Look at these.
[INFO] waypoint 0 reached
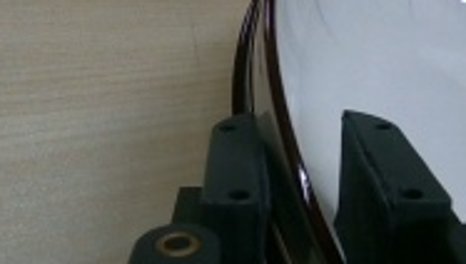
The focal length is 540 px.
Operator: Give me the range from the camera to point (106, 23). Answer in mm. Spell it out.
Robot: one hundred fifty-eight millimetres
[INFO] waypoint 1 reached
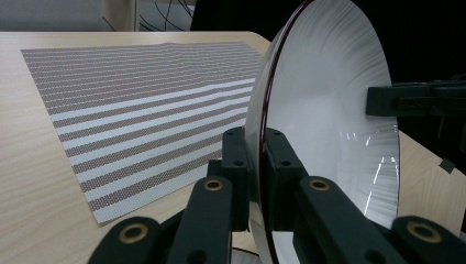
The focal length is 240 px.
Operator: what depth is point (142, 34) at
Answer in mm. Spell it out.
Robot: four hundred seventy-eight millimetres
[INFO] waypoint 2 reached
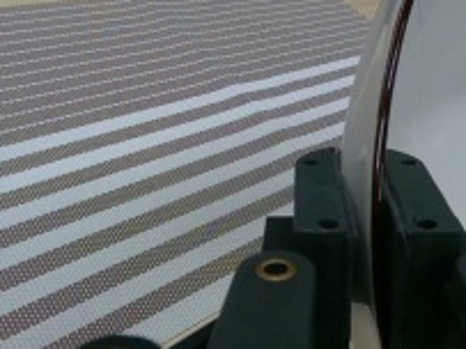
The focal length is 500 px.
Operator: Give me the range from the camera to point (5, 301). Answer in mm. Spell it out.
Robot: two hundred forty-three millimetres
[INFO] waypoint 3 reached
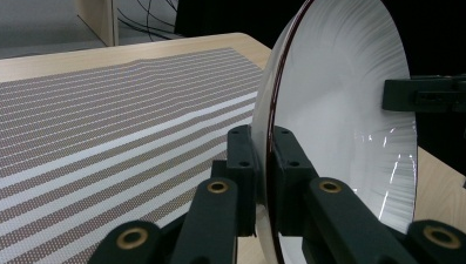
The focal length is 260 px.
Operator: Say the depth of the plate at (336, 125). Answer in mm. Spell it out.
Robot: one hundred sixty-five millimetres
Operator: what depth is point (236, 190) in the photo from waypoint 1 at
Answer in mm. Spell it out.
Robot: seventy-seven millimetres
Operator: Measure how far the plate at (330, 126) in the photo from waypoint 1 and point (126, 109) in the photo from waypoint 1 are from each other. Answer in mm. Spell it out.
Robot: two hundred forty-eight millimetres
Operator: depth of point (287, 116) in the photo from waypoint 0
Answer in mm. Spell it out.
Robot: ninety millimetres
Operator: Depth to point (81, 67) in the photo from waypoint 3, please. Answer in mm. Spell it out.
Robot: three hundred eighty-three millimetres
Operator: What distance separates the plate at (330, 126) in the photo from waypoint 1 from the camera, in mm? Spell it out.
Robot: one hundred seventy-nine millimetres
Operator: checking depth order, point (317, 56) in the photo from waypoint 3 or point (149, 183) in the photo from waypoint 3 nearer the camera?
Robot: point (317, 56) in the photo from waypoint 3
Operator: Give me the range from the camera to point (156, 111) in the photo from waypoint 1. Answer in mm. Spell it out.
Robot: three hundred twenty-two millimetres
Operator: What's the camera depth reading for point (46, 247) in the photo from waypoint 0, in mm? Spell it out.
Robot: one hundred twenty-five millimetres
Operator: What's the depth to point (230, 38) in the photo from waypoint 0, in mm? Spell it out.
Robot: one hundred seventy-eight millimetres
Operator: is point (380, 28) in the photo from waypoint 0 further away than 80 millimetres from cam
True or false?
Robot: true
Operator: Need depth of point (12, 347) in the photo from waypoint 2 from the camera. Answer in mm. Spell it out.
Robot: two hundred twenty-eight millimetres
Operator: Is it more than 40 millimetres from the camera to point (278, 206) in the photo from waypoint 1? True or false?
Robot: true
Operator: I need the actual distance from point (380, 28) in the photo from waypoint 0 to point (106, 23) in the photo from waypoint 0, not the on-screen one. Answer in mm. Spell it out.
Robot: ninety-one millimetres
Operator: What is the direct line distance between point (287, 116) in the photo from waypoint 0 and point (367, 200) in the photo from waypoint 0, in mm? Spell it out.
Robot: nineteen millimetres
